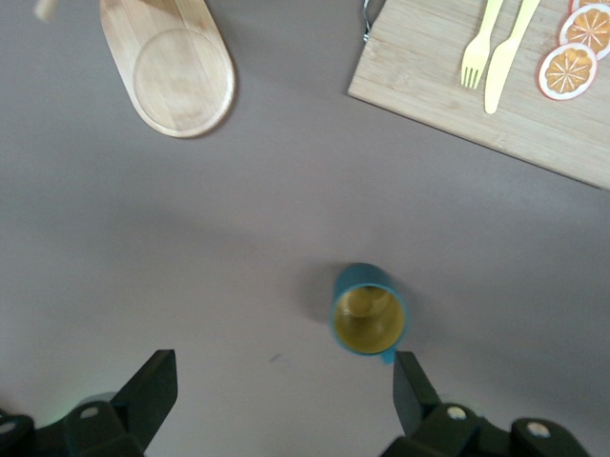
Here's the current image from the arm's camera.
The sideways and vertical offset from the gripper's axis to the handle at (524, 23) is 247 mm to the right and 270 mm up.
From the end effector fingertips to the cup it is 314 mm.
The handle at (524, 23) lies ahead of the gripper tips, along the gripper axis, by 261 mm.
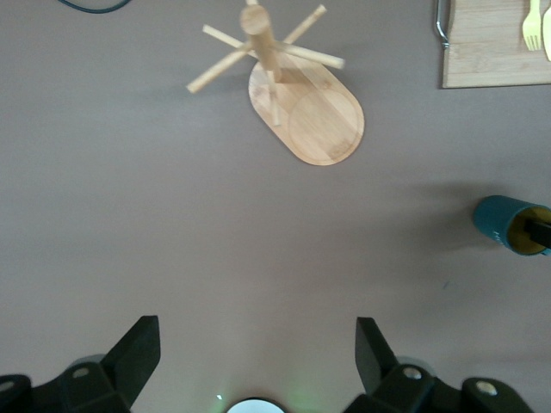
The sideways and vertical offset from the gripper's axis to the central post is 10 mm to the left and 211 mm up.
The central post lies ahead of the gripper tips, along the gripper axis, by 139 mm.
